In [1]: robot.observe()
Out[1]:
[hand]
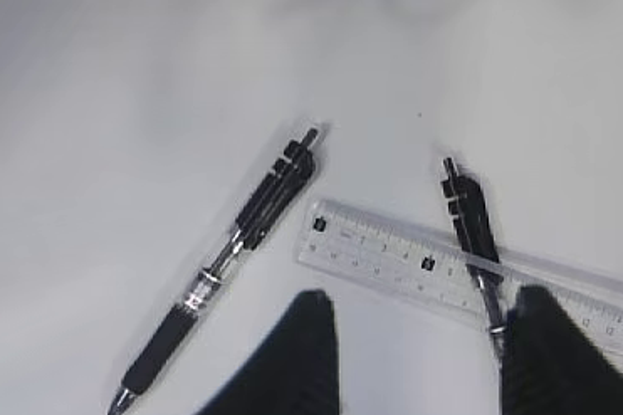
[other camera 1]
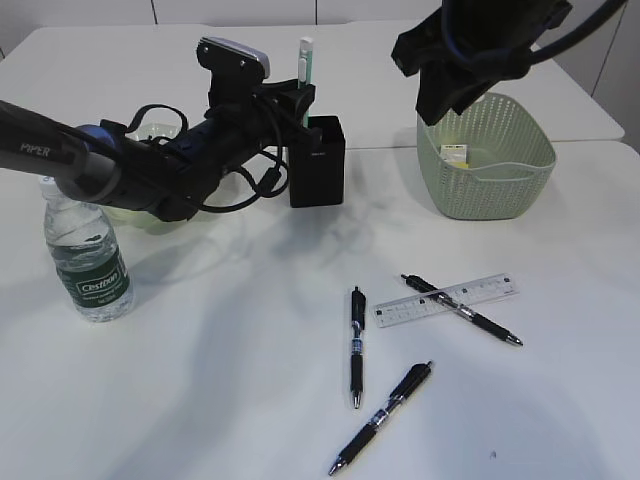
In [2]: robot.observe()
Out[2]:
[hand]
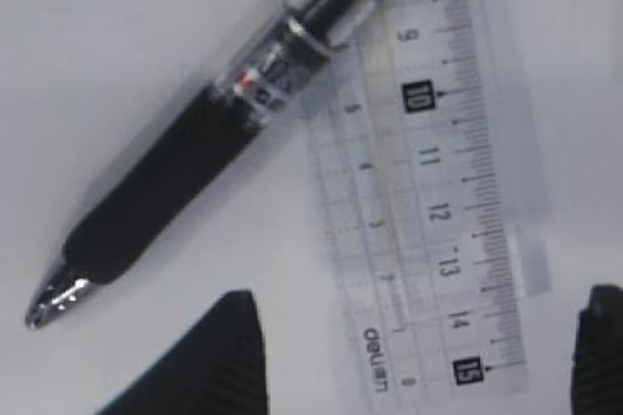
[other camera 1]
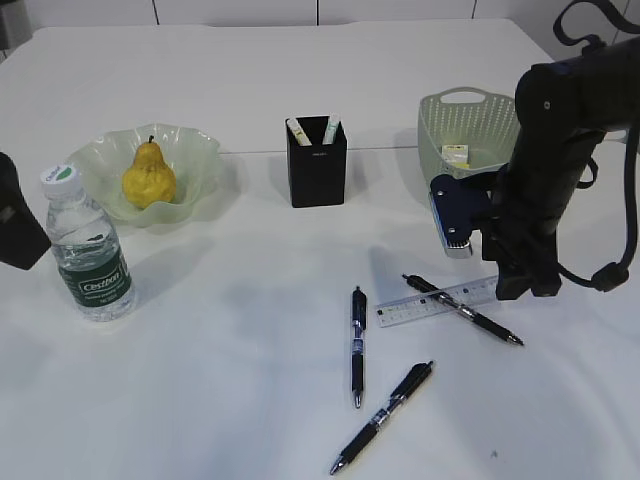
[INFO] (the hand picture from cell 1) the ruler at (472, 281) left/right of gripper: right
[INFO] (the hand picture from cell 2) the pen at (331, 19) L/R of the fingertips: left
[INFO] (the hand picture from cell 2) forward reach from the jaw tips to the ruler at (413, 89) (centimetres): 3
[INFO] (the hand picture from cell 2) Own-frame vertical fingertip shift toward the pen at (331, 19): up
